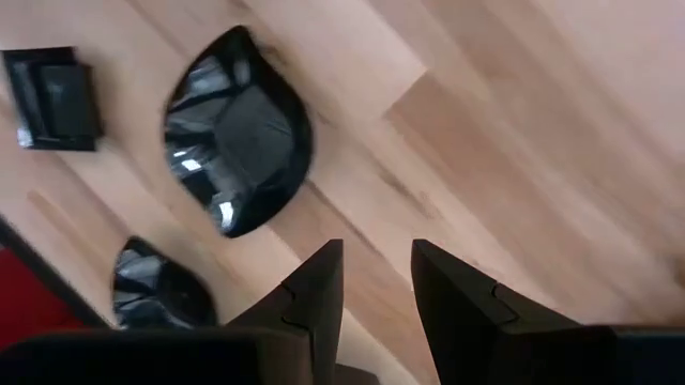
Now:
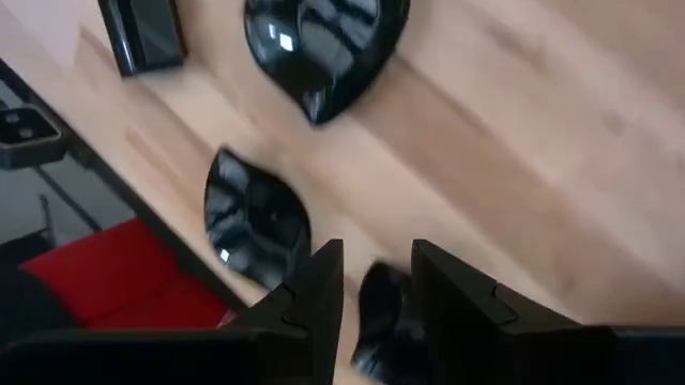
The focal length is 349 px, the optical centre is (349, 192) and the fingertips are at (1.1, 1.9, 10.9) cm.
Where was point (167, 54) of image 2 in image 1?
[81, 133]
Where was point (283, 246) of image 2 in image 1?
[189, 324]
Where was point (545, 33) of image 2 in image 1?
[427, 191]
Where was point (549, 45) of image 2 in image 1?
[430, 200]
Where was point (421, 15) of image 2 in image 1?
[329, 152]
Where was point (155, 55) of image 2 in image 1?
[67, 129]
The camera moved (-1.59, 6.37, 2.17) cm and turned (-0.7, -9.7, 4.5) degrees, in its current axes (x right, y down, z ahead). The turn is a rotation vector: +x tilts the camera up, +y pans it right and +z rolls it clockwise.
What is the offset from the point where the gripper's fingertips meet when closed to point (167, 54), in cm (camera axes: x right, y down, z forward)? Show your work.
In image 1: (81, 133)
Lens distortion: small
With the camera's turn undone = (81, 133) rotated by (0.7, 9.7, -4.5) degrees = (161, 152)
Shift in y = 152 - 54 = 98 px
Pixels from centre = 152 - 192 = -40 px
Depth = (focal length × move down - pixels from centre × move ahead) / shift = (349 × 6.37 - (-40) × 2.17) / 98 = (2223.13 - (-86.8)) / 98 = 2309.93 / 98 = 23.6 cm
Right of the camera ≈ -12.5 cm
Down from the camera ≈ -9.5 cm
Offset = (right, down, depth) - fingertips = (-12.5, -9.5, 23.6) - (1.1, 1.9, 10.9) = (-13.6, -11.4, 12.7) cm
Is that point where the fingertips would close? no
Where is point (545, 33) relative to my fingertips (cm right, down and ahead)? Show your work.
In image 1: (427, 191)
Lens distortion: small
With the camera's turn undone = (427, 191) rotated by (0.7, 9.7, -4.5) degrees = (492, 178)
Shift in y = 178 - 33 = 145 px
Pixels from centre = 178 - 192 = -14 px
Depth = (focal length × move down - pixels from centre × move ahead) / shift = (349 × 6.37 - (-14) × 2.17) / 145 = (2223.13 - (-30.38)) / 145 = 2253.51 / 145 = 15.5 cm
Right of the camera ≈ 8.8 cm
Down from the camera ≈ -7.2 cm
Offset = (right, down, depth) - fingertips = (8.8, -7.2, 15.5) - (1.1, 1.9, 10.9) = (7.7, -9.1, 4.6) cm
Is that point where the fingertips would close? no
